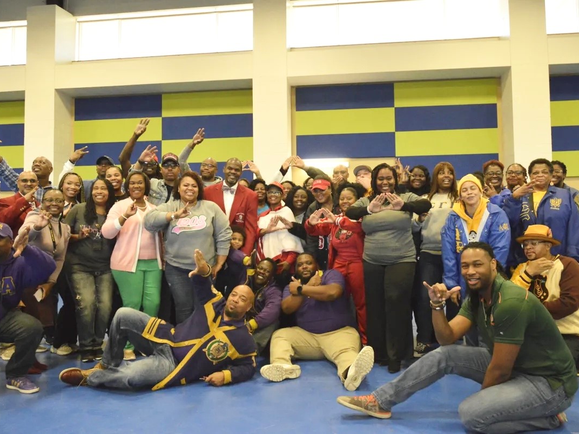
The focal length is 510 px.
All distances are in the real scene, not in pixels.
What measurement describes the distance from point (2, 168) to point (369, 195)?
157 inches

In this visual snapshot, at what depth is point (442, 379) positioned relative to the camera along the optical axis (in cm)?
420

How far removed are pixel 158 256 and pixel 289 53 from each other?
21.8 feet

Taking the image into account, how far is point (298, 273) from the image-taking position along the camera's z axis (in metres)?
4.89

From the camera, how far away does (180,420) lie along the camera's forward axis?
3324 millimetres

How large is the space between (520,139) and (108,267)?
8.01 meters

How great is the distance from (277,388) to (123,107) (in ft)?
29.4

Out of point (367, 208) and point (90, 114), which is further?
point (90, 114)

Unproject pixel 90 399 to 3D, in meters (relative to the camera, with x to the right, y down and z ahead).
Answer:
(-1.48, 1.36, 3.78)

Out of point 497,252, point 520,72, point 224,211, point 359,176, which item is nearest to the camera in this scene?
point 497,252

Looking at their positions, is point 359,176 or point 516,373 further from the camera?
point 359,176

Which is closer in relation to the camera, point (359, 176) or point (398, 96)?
point (359, 176)

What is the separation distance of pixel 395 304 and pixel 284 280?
1.14 m

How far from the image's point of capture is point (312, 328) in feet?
15.7

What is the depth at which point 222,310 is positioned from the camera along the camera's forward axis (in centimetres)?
411

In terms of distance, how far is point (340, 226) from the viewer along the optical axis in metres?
4.95

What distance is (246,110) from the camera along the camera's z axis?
11.0 m

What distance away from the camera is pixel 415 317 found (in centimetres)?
490

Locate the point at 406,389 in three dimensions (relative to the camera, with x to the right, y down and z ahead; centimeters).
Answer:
(75, 110, 324)

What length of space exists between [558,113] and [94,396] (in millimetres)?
9996

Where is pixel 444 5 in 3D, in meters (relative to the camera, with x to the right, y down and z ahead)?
(3.11, -4.23, 10.21)

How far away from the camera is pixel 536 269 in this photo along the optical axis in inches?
149

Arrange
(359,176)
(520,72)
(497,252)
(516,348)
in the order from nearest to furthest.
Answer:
(516,348) < (497,252) < (359,176) < (520,72)
